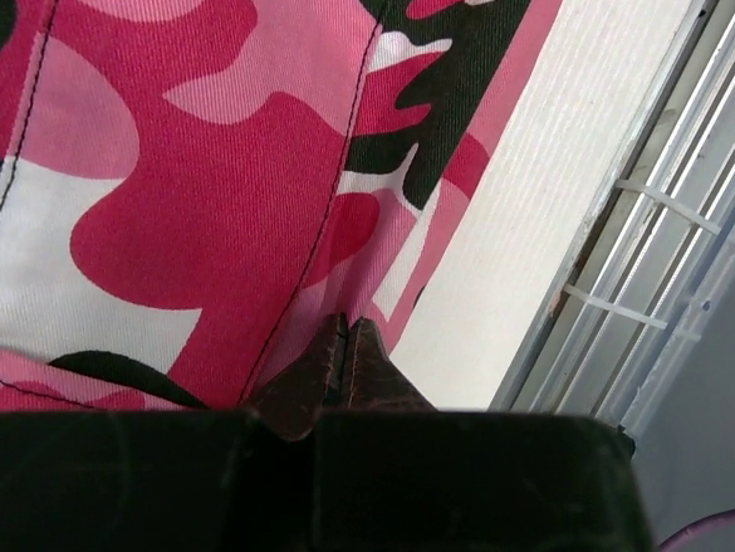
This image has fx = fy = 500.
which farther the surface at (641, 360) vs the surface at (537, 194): The surface at (641, 360).
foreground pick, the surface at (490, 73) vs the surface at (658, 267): The surface at (490, 73).
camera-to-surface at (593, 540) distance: 29 millimetres.
